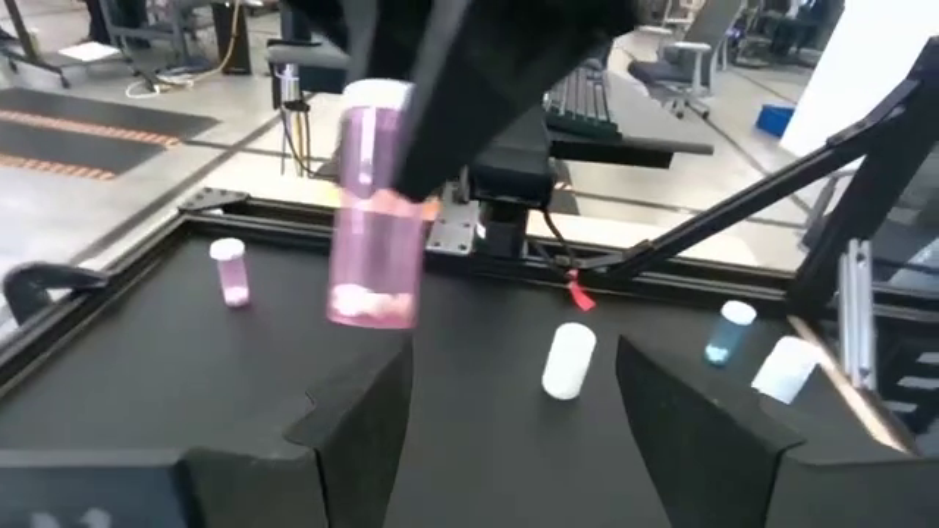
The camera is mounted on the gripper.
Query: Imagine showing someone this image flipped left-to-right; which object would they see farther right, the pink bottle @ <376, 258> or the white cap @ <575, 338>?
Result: The pink bottle.
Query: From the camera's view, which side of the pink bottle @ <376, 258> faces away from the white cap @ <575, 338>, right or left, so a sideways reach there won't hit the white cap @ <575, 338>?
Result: Left.
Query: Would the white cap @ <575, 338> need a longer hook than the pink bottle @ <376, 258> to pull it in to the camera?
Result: Yes.
